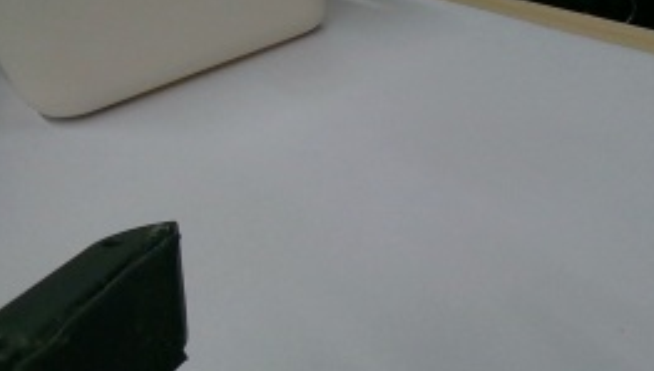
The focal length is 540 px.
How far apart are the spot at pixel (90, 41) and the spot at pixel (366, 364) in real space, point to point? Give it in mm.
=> Approximately 281 millimetres.
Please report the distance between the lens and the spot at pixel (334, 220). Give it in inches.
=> It's 10.7 inches away.
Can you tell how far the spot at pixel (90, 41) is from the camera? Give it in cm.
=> 36.5 centimetres or so.
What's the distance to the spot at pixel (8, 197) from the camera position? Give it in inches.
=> Depth: 12.8 inches.
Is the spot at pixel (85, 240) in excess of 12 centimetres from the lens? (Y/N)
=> Y
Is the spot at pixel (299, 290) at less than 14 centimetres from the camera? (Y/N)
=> N
